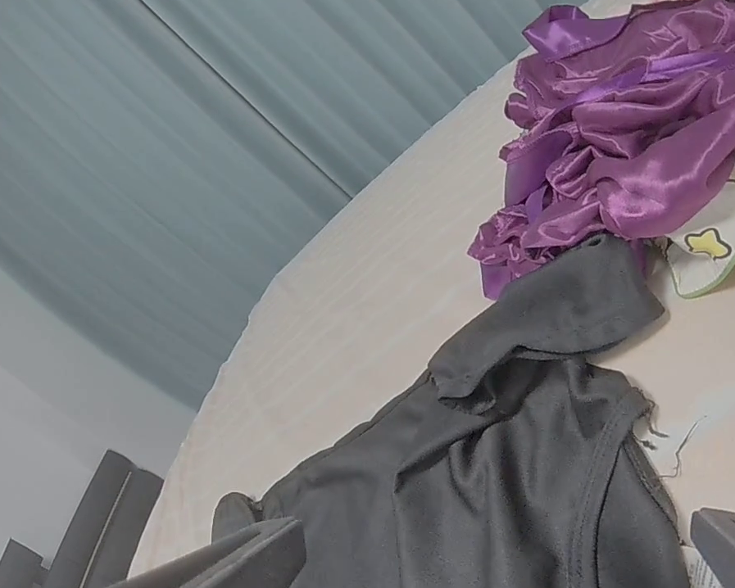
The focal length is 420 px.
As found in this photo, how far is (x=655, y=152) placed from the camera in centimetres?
15.5

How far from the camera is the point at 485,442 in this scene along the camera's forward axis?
21.1 cm

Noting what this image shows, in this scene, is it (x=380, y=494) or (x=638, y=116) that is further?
(x=380, y=494)

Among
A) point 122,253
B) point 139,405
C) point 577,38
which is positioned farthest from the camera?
point 139,405

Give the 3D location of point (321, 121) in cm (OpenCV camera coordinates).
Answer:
(-18.7, -63.2, 155.0)

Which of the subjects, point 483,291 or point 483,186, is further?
point 483,186

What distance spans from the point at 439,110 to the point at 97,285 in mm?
1846

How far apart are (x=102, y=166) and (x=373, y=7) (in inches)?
50.82

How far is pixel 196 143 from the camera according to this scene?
1.652 meters

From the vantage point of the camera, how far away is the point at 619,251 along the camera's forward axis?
0.609ft

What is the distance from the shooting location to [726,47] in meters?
0.194

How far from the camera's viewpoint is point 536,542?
0.156 metres

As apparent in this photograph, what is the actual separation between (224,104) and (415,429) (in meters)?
1.613

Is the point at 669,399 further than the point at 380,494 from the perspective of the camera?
No

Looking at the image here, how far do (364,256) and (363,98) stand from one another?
38.85 inches

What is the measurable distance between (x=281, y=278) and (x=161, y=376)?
1.453m

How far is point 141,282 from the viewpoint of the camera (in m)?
2.049

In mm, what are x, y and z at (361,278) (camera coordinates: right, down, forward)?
(-9, -23, 650)

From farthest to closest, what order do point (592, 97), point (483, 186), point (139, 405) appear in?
point (139, 405), point (483, 186), point (592, 97)

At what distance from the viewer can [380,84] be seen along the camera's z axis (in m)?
1.451

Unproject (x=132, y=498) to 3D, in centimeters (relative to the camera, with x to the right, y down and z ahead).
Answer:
(-123.0, 98.4, 196.4)

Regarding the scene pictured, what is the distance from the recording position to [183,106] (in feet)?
5.168

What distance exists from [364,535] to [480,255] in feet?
0.774
